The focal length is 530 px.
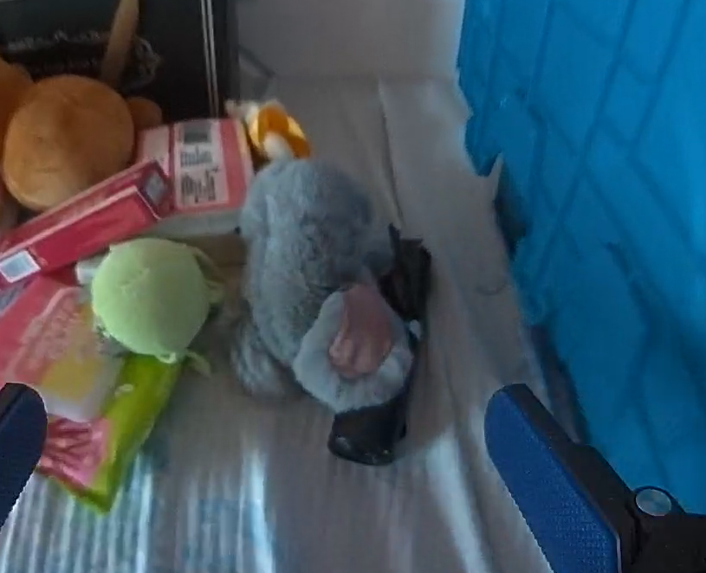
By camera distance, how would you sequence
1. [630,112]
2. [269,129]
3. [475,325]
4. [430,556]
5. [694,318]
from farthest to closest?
1. [269,129]
2. [475,325]
3. [430,556]
4. [630,112]
5. [694,318]

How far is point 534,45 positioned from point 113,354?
26.9 centimetres

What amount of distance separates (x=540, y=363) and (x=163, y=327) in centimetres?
22.3

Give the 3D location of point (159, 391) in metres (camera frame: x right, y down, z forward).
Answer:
(-0.099, 0.057, 0.262)

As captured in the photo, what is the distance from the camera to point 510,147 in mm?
270

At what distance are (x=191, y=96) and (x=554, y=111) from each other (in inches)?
11.78

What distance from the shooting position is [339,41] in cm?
51.7

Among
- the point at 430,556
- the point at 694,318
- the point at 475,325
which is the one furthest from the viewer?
the point at 475,325

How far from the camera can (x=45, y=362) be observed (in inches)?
9.85

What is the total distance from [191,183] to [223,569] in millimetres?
235

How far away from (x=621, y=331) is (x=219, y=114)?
14.09 inches

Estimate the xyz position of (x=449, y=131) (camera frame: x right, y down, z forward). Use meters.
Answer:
(0.093, -0.142, 0.480)

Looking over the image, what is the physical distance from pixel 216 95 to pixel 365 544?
0.349 meters

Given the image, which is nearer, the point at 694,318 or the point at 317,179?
the point at 694,318

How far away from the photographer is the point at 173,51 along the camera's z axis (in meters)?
0.369

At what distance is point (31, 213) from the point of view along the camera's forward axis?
0.340 metres

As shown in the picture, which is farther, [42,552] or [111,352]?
[111,352]

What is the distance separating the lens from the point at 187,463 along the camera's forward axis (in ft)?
0.859

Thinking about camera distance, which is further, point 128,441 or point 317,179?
point 317,179

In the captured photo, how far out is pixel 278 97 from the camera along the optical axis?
0.504 m

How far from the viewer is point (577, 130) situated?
0.663ft

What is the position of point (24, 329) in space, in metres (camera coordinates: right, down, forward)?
(-0.185, 0.029, 0.263)

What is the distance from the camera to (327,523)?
0.819ft
